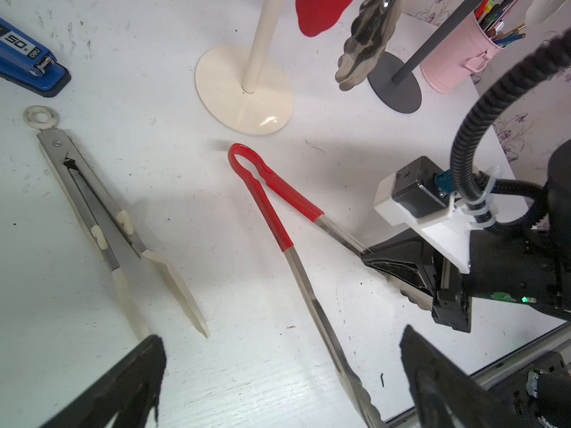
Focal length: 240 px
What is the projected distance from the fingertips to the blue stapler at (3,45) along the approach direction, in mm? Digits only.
187

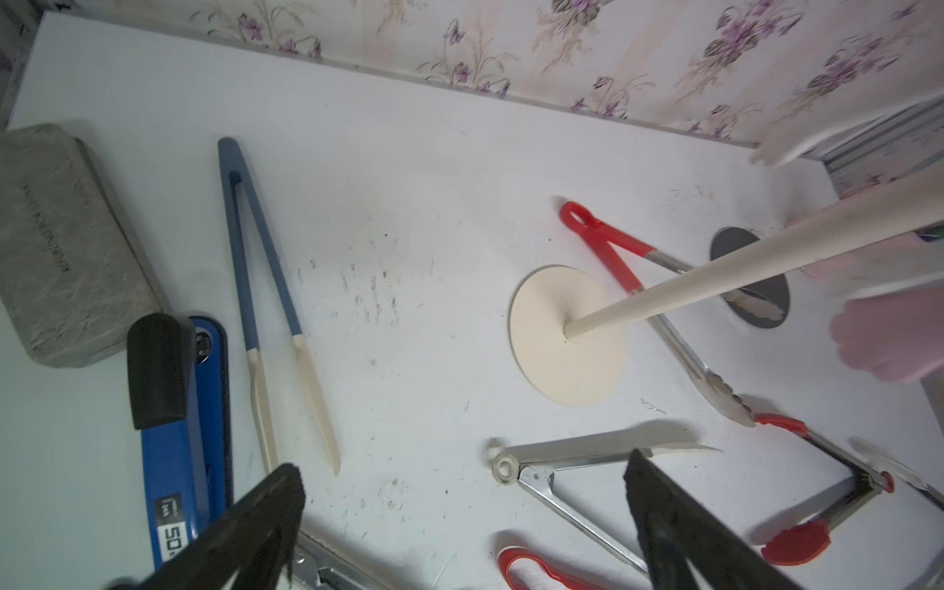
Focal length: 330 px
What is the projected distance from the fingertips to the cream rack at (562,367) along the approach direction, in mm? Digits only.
205

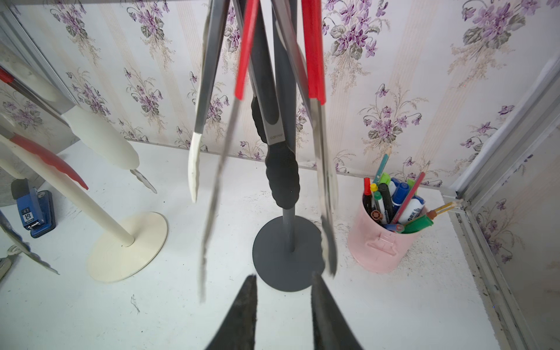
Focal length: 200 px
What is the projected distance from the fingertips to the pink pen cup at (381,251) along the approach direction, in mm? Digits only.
153

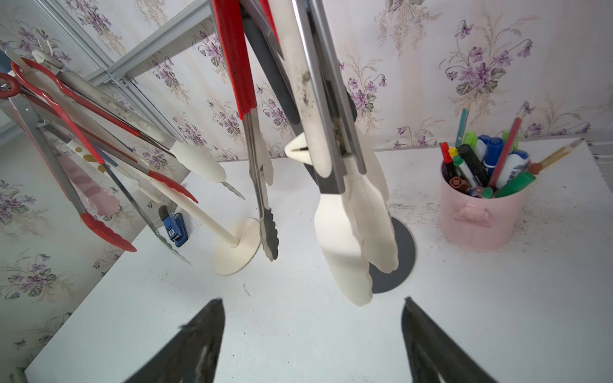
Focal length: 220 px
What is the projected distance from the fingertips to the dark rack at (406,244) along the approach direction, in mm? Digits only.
221

